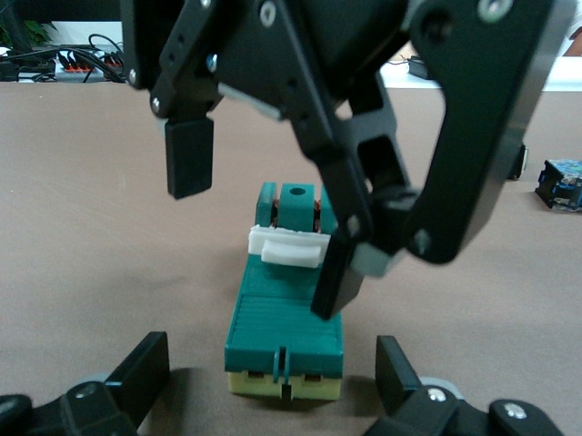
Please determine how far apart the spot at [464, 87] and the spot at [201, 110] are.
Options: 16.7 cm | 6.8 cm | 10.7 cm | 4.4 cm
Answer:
10.7 cm
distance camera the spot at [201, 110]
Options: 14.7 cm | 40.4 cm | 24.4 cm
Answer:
14.7 cm
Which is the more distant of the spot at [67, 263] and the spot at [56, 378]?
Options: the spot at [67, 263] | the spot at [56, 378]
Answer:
the spot at [67, 263]
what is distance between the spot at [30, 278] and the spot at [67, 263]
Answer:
1.9 cm.
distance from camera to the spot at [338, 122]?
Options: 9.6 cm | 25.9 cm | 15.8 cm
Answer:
9.6 cm
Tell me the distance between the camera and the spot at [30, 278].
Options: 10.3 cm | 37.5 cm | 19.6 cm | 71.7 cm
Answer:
19.6 cm
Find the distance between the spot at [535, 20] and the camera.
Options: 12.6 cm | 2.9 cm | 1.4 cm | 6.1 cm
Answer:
6.1 cm
